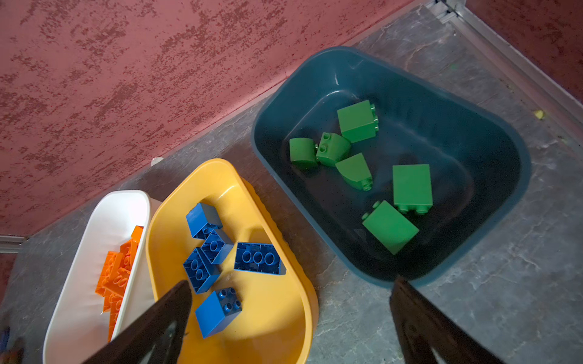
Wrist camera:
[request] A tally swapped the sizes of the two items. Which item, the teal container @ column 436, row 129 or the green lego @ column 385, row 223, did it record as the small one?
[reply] The teal container.
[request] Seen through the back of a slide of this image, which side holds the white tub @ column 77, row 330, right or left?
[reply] Right.
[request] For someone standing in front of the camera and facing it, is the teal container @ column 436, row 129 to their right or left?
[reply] Left.
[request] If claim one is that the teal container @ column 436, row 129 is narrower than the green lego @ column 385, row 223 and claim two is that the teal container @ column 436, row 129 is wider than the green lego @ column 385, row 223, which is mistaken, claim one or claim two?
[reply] Claim one.
